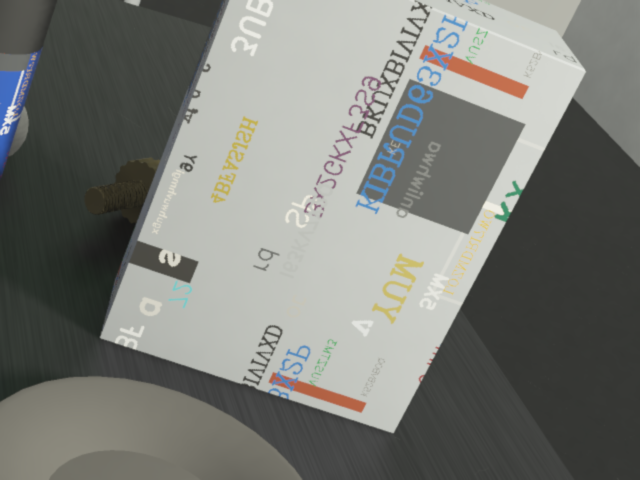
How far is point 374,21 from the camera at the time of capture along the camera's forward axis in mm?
500

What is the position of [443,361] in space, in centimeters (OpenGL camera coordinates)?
(7.3, -7.2, -68.8)

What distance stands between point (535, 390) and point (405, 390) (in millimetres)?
2214

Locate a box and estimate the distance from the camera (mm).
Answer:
[337, 193], 535 mm

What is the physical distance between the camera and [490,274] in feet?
10.60

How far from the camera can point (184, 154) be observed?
1.720 feet

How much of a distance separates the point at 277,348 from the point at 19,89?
17.3cm

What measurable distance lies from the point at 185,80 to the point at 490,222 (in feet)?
1.45

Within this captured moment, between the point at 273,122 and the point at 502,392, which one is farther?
the point at 502,392

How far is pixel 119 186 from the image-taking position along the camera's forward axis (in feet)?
2.15

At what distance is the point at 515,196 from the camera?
1.767ft

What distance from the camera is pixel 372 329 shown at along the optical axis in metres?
0.57

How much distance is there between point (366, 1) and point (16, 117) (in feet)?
0.58

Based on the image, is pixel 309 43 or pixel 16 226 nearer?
pixel 309 43

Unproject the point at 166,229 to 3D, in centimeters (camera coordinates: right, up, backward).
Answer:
(-7.1, 0.5, -54.1)

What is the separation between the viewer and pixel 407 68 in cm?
50.9

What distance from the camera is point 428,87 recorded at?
1.685 feet

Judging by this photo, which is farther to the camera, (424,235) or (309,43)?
(424,235)
